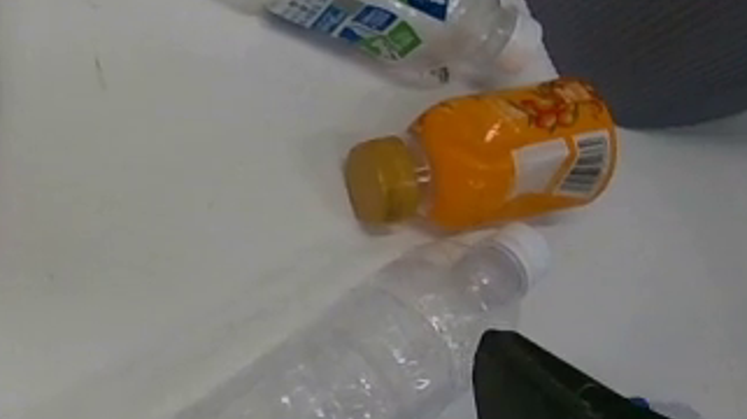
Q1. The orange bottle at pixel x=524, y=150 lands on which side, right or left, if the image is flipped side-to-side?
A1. Left

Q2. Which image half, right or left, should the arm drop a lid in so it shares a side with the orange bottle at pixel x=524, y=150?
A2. Right

